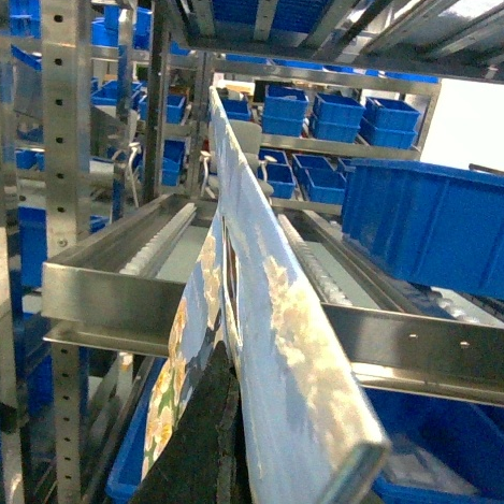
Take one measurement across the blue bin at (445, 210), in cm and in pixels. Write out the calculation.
Physical size ≈ 17.1 cm
Edges: (432, 285), (453, 169)
Size in pixels = √((453 - 432)² + (285 - 169)²) = 118 px
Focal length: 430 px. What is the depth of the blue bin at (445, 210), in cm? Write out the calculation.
Distance from the camera = focal length × physical size / size in pixels = 430 × 17.1 / 118 = 62.3 cm
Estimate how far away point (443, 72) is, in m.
1.16
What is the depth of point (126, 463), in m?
0.76
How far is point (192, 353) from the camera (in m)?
0.14
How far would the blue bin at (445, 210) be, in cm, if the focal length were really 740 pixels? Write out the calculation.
Distance from the camera = focal length × physical size / size in pixels = 740 × 17.1 / 118 = 107.2 cm
